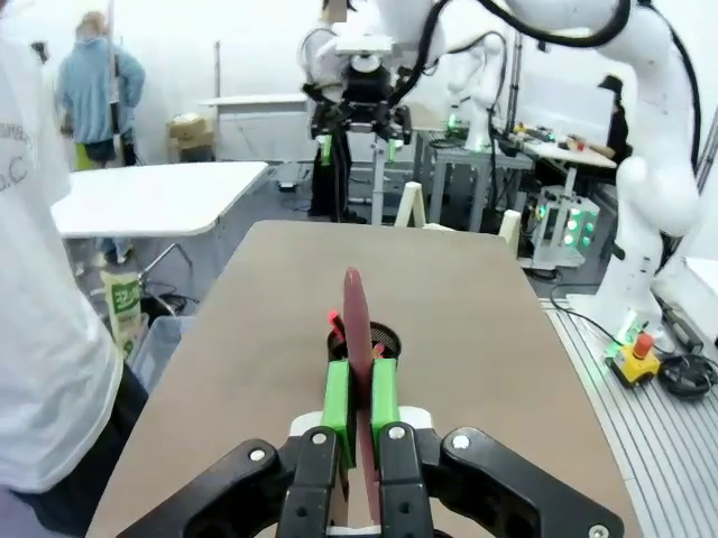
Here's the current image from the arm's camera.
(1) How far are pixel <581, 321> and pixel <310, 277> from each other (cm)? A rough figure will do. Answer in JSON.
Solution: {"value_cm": 64}
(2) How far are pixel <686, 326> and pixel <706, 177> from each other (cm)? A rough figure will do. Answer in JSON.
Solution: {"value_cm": 58}
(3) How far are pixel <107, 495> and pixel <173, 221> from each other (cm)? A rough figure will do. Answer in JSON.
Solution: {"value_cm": 75}
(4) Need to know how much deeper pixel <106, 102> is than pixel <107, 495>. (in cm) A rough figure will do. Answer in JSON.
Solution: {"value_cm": 173}
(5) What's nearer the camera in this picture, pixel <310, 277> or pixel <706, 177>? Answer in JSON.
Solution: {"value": "pixel <310, 277>"}
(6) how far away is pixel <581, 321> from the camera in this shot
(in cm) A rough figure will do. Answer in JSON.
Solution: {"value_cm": 88}
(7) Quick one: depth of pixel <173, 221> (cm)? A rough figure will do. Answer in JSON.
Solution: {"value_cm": 95}
